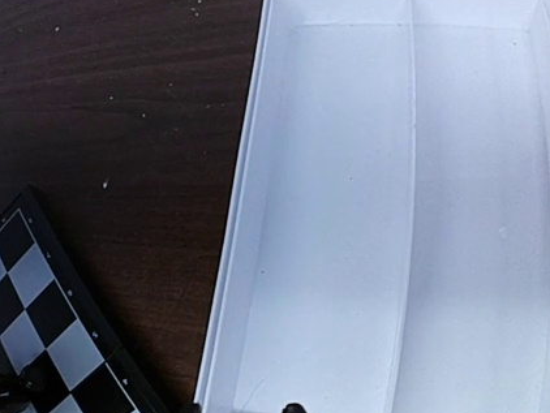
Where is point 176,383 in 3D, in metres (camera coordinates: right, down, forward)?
(-0.053, 0.099, 0.229)

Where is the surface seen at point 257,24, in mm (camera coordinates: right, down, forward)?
(-11, -125, 287)

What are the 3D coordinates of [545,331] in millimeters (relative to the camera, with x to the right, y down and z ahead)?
(136, 63, 188)

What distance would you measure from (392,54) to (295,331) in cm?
16.9

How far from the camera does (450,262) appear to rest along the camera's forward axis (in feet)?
0.69

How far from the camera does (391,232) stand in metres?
0.22

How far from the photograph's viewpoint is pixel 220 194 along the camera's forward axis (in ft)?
0.84

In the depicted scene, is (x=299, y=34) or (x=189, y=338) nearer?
(x=189, y=338)

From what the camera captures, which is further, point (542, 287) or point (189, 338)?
point (189, 338)

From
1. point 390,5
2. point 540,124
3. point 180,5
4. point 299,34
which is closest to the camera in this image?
point 540,124

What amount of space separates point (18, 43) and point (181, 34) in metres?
0.19

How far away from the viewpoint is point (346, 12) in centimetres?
25.4

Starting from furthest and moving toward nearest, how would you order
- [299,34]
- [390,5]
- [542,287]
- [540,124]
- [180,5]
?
[180,5] > [299,34] > [390,5] > [540,124] > [542,287]

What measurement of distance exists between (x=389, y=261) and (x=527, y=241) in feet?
0.24

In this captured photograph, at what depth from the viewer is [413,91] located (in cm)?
23.4

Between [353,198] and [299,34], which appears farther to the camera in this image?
[299,34]

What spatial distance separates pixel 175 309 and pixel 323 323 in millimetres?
84

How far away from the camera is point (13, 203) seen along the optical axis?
0.897 ft

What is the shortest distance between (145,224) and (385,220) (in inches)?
5.55

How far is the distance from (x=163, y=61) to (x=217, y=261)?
151mm

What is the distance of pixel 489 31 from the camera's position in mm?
239

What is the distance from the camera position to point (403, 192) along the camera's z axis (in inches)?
8.93

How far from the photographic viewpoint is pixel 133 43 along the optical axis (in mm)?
310
